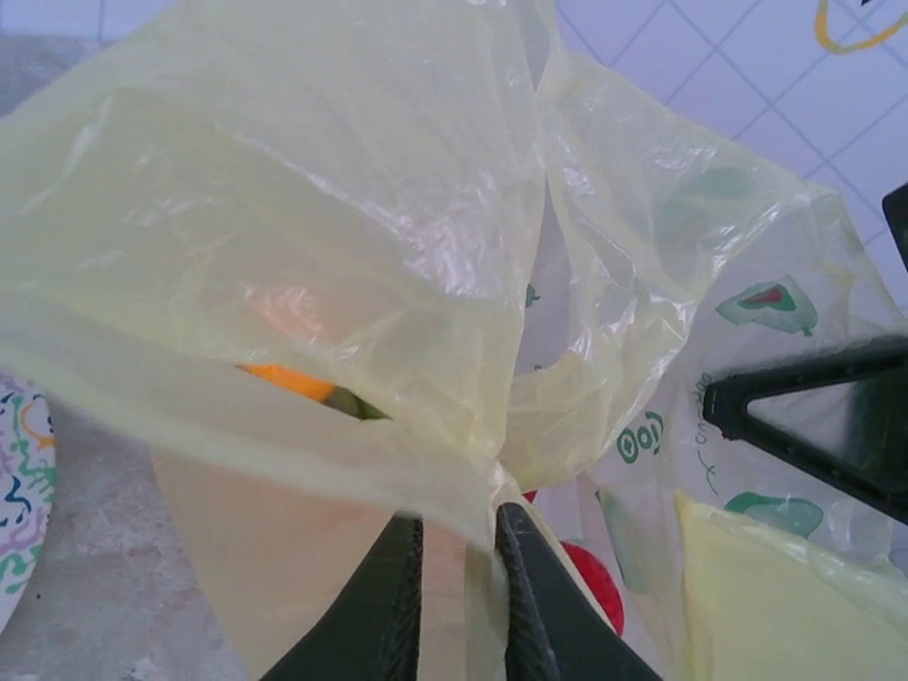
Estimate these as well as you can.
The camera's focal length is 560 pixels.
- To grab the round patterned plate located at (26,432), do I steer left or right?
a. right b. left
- b. left
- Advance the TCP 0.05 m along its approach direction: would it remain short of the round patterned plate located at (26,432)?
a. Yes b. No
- a. Yes
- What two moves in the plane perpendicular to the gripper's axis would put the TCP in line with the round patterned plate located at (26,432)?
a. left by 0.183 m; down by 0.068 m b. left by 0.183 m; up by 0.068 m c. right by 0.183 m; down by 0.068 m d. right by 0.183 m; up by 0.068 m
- a. left by 0.183 m; down by 0.068 m
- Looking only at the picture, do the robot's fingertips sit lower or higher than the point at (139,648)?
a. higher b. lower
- a. higher
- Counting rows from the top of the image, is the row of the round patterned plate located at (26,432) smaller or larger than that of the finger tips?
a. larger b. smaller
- b. smaller
